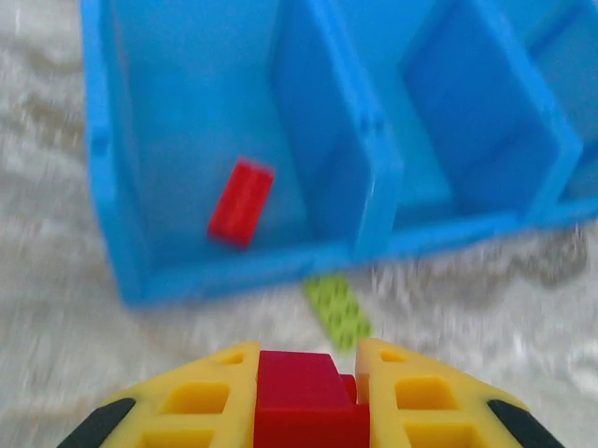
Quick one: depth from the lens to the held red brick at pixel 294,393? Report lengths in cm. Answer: 7 centimetres.
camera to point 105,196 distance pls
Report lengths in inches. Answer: 6 inches.
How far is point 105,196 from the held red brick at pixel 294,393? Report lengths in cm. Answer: 14 centimetres.
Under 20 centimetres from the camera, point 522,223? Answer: No.
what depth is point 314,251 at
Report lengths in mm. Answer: 237 millimetres.
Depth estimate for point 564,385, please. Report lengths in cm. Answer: 31 centimetres.
